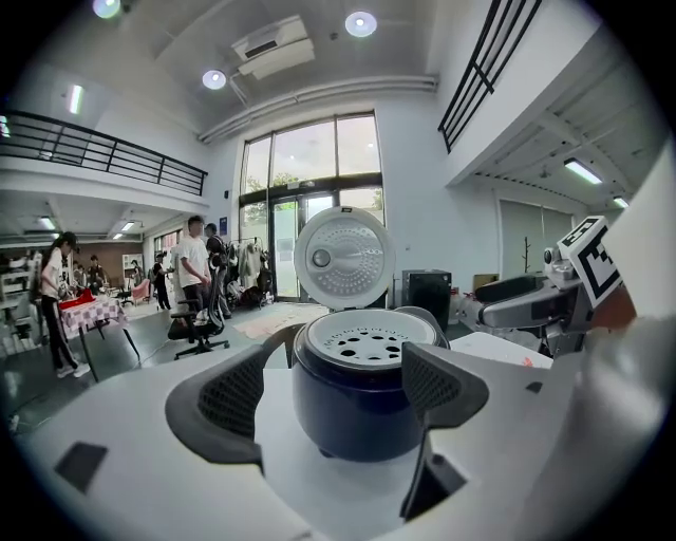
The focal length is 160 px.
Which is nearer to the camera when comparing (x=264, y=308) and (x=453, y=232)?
(x=453, y=232)

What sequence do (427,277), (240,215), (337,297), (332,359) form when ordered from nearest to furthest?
(332,359), (337,297), (427,277), (240,215)

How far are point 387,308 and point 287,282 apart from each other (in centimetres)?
226.9

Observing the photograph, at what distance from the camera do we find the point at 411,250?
2831 millimetres

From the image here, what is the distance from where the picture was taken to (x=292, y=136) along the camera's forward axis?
3.440m

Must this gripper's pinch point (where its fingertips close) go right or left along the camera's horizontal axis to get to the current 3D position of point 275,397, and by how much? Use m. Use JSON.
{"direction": "left", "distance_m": 0.167}

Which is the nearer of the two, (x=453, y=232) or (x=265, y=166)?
(x=453, y=232)

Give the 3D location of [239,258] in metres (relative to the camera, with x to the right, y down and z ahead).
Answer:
(-2.141, -0.204, 3.226)

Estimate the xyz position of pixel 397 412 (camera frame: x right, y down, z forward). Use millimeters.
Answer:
(71, 169, 142)

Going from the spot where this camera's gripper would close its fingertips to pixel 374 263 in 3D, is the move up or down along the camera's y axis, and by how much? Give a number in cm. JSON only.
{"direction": "up", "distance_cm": 6.4}

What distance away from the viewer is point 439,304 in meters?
2.005

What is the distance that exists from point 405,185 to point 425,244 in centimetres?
120.3

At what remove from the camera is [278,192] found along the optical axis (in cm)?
350.6

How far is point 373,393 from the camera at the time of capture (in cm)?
14.7

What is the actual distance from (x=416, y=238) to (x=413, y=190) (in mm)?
927

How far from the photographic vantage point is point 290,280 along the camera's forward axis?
11.969ft

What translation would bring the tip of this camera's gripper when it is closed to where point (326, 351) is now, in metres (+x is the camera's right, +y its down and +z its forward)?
(-0.021, 0.064, 0.099)

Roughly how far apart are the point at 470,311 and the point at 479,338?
2.141 m

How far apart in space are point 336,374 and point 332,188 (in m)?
3.595

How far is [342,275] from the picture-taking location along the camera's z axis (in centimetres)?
41.3

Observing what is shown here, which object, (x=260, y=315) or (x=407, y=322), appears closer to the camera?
(x=407, y=322)

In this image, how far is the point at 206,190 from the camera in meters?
3.677

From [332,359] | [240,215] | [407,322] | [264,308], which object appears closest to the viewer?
[332,359]

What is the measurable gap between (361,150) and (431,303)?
11.106ft

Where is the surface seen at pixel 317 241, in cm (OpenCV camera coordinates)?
(-4.8, -6.6, 39.7)

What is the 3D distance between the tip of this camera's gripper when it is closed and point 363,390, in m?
0.094

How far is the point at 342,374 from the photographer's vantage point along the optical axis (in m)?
0.174
